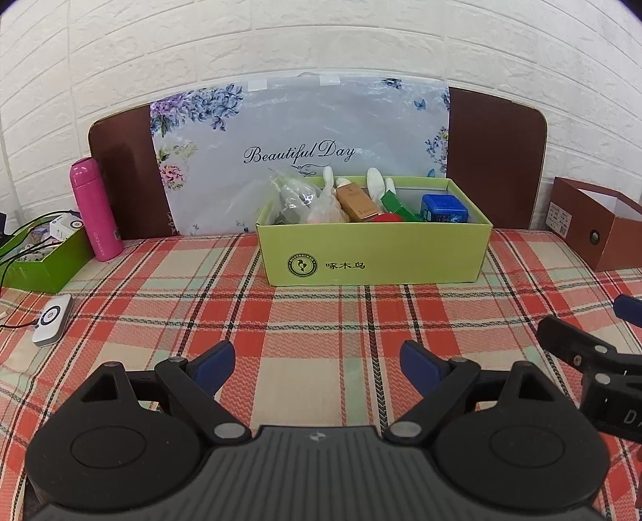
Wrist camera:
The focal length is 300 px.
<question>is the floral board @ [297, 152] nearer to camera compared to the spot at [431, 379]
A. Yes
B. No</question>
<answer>B</answer>
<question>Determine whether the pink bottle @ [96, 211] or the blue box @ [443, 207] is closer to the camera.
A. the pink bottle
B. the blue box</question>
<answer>B</answer>
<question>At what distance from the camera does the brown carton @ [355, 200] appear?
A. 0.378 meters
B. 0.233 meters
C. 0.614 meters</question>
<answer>A</answer>
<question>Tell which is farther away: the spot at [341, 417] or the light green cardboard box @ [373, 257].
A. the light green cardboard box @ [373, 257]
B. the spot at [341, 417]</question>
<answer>A</answer>
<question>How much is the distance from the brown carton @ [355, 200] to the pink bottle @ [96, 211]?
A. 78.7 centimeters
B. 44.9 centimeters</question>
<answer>B</answer>
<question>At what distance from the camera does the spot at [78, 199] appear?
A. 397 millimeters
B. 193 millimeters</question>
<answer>A</answer>
